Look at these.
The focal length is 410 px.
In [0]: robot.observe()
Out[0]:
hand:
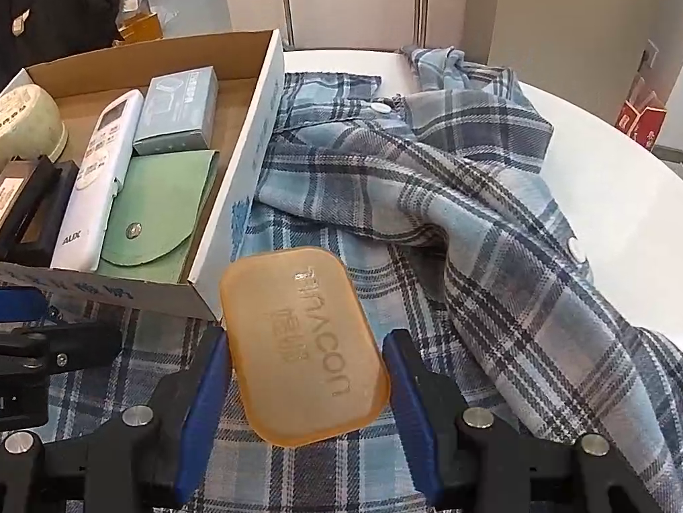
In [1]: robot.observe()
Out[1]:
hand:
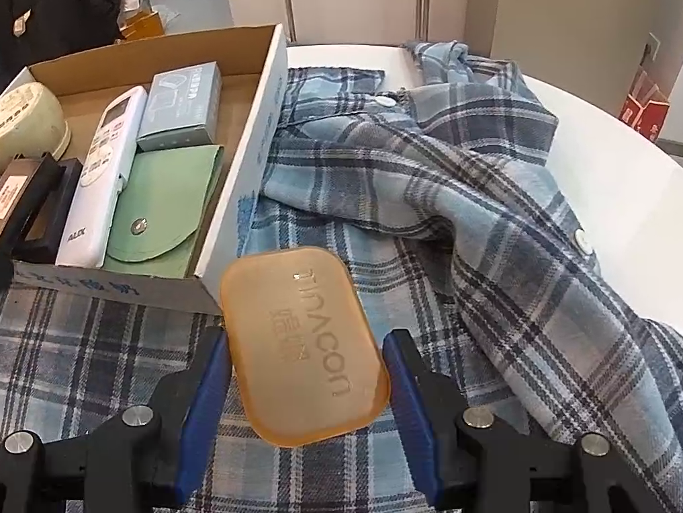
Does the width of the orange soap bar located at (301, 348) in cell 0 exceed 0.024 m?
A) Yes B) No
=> A
